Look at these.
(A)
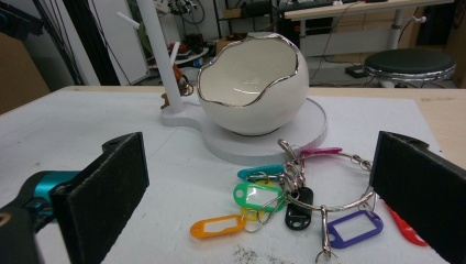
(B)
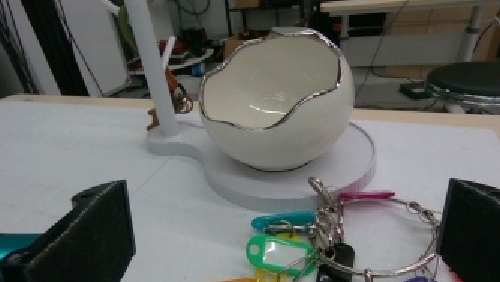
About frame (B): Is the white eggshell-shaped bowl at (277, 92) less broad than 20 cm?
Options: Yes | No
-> Yes
